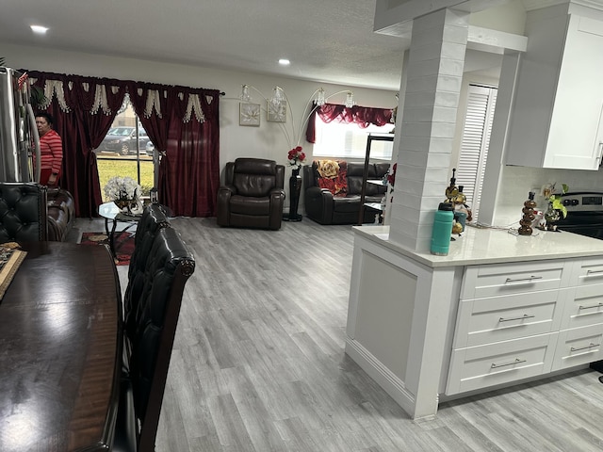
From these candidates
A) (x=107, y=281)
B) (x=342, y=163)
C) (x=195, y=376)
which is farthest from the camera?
(x=342, y=163)

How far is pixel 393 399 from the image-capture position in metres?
2.29

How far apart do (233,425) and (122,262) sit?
9.34ft

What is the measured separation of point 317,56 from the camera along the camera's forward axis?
15.9ft

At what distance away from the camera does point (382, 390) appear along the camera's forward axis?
2.38 meters

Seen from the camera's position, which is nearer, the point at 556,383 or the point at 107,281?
the point at 107,281

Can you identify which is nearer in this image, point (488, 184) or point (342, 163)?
point (488, 184)

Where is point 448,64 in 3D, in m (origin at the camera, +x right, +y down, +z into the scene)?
(0.70, -0.77, 2.01)

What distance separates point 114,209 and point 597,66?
457 cm

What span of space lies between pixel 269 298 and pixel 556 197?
92.8 inches

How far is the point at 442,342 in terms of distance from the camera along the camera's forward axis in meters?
2.11

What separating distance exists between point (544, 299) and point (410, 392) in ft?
2.98

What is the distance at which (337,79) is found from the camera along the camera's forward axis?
6711mm

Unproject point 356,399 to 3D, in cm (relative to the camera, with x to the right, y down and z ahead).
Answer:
(30, 94, 228)

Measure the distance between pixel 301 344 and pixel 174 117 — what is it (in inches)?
182

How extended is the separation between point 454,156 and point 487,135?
0.52 m

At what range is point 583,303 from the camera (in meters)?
2.47

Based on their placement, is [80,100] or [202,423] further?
[80,100]

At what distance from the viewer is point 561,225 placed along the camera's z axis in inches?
124

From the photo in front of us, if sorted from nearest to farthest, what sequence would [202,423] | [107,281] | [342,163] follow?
1. [107,281]
2. [202,423]
3. [342,163]

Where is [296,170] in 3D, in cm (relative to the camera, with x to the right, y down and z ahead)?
(-9, -91, 693)

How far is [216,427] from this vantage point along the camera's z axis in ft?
6.57

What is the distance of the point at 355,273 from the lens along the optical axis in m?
2.60
